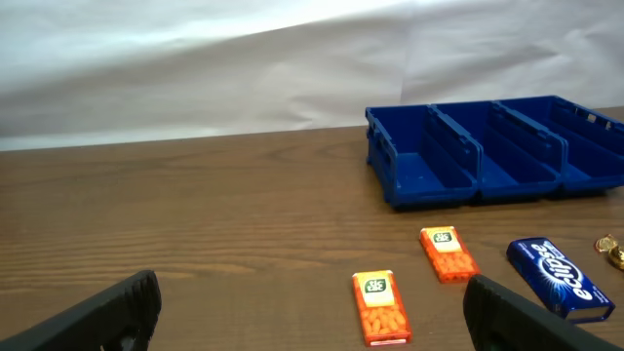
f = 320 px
Query: If the blue three-compartment tray at 525,147 were shoved to the right across the picture, would it head toward the middle or the edge?
Result: The edge
Query: For a narrow frame that holds only half the photo, left or right, which half should go in so the blue three-compartment tray at 525,147 is included?
Result: Right
